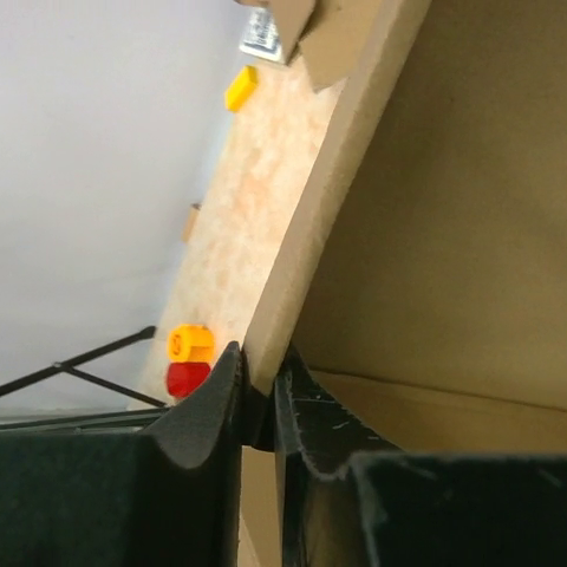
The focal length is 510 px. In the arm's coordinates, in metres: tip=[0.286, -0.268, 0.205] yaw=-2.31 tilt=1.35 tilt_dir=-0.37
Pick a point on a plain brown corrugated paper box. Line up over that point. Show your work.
Plain brown corrugated paper box: pixel (509, 288)
Spot straight below the gripper: (318, 354)
Offset right in the picture: about 0.042 m
Offset up in the picture: about 0.018 m
Picture right, in the arm's axes = (cos(yaw), sin(yaw)) = (cos(-2.31), sin(-2.31)) = (-0.674, -0.739)
Picture up, in the arm's axes = (-sin(yaw), cos(yaw)) = (0.739, -0.674)
Move = offset right * picture right + offset up * picture up = 0.042 * (-0.674, -0.739) + 0.018 * (0.739, -0.674) = (-0.015, -0.043) m
New position = tip + move = (0.286, -0.268) + (-0.015, -0.043) = (0.271, -0.311) m
Distance to move = sqrt((-0.015)^2 + (-0.043)^2) = 0.046 m
Lined up to begin with (within 0.02 m)? 0.046 >= 0.02, so no
